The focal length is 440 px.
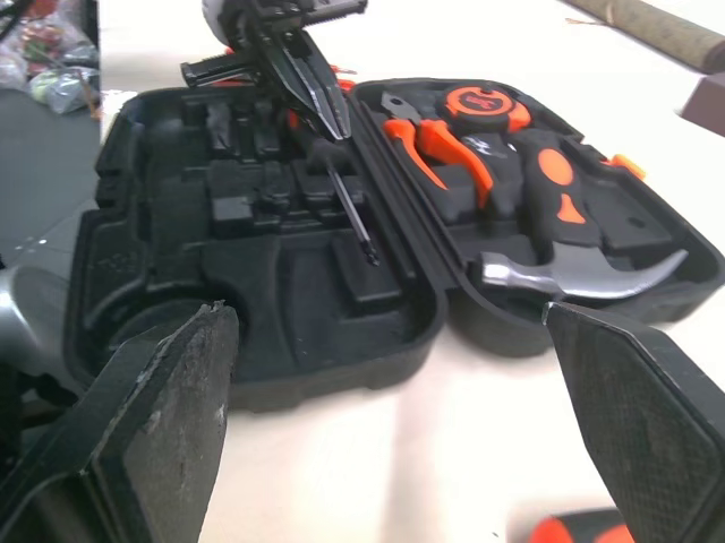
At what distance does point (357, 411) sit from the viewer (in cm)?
17.3

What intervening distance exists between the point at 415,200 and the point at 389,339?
0.081 meters

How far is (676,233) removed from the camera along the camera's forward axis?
9.17 inches

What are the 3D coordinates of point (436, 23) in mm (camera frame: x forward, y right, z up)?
(579, 97, 327)

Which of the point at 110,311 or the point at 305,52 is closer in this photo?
the point at 110,311

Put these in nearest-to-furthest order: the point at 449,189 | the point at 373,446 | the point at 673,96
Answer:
the point at 373,446 < the point at 449,189 < the point at 673,96

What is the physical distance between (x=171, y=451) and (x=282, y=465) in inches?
4.04

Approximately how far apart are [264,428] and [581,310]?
0.122 m

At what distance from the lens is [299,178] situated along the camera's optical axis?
24.3 centimetres

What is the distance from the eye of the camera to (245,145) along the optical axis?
0.276 m

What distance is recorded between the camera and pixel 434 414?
0.173 meters

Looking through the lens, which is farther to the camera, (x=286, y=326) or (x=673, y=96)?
(x=673, y=96)

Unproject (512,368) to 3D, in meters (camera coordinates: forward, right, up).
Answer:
(0.189, 0.064, -0.041)

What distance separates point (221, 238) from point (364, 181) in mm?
83

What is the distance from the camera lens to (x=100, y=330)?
167 mm

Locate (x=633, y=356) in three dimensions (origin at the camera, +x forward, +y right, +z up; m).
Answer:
(0.070, 0.043, -0.014)

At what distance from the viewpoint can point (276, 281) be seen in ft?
0.632

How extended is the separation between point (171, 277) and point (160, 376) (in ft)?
0.451

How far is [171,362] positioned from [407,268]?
143 millimetres

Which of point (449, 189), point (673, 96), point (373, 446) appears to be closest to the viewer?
point (373, 446)

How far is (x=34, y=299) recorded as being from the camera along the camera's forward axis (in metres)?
0.333

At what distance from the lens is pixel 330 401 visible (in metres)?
0.176

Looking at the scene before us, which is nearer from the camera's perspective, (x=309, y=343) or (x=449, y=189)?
(x=309, y=343)
